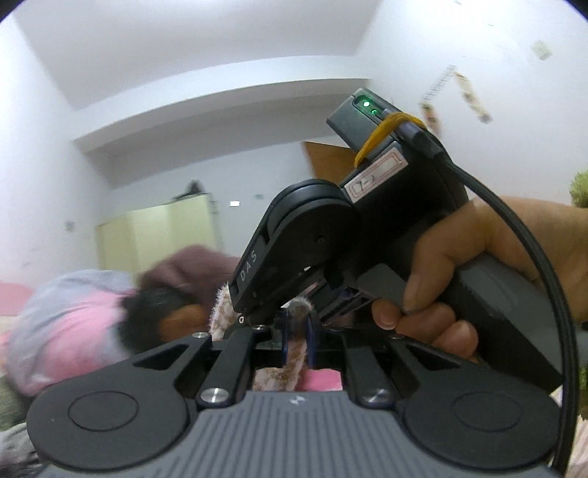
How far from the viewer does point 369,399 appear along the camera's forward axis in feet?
0.195

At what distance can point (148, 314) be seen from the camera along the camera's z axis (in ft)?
2.097

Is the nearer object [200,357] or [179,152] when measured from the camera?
[200,357]

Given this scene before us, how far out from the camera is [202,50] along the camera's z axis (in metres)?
2.046

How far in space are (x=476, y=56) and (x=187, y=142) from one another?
2.762m

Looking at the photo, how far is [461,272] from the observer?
0.108 m

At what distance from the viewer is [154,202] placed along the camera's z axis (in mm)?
2448

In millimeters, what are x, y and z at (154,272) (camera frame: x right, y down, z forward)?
(-423, 66, 741)

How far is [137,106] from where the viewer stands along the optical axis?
83.46 inches

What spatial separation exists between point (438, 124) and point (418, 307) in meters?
1.761

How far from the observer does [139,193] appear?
245.9cm

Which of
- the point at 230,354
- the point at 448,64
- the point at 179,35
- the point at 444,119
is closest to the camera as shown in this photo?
the point at 230,354

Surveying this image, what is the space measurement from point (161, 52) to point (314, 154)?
1.880 meters

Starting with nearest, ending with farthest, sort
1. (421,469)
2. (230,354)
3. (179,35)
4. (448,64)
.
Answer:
(421,469) → (230,354) → (448,64) → (179,35)

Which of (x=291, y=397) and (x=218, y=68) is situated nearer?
(x=291, y=397)

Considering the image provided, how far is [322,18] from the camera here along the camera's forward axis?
1965 mm

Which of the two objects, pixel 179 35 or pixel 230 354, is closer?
pixel 230 354

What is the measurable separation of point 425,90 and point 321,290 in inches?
72.21

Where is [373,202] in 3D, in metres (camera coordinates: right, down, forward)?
(0.035, -0.022, 0.120)

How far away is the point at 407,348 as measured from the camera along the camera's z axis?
0.085 m

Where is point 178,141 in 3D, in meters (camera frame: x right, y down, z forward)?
(-1.302, -1.211, 2.659)

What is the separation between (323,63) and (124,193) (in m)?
2.544

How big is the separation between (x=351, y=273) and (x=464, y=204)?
0.220 ft
